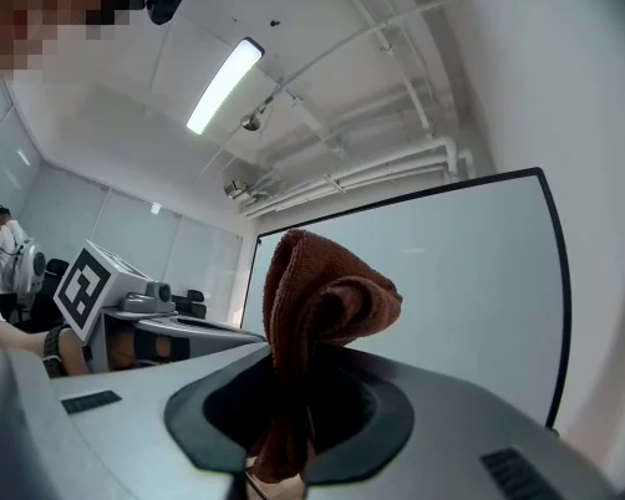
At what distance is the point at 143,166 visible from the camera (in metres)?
2.10

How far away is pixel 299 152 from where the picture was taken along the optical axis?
2.86 meters

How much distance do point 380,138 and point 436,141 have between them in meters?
1.13

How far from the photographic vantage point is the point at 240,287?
3.40m

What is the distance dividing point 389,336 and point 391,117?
258.6 cm

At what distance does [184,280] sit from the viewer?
8.586ft

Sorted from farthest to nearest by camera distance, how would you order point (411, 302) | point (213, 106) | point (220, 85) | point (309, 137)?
point (309, 137) > point (213, 106) > point (220, 85) > point (411, 302)

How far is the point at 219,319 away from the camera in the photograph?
3.02 meters

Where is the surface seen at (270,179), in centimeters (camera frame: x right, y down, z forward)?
(-68.9, -119.2, 298.7)

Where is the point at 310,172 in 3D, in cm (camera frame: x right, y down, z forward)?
(-1.7, -130.2, 300.1)

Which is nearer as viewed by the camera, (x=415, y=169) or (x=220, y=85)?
(x=220, y=85)

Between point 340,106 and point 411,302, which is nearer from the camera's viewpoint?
point 411,302

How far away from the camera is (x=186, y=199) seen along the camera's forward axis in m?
2.67

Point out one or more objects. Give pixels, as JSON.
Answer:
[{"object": "cloth", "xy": [323, 295]}]

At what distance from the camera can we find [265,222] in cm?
359.4

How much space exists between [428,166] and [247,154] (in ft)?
9.25

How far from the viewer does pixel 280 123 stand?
2380mm

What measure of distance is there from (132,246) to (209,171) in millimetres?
1845
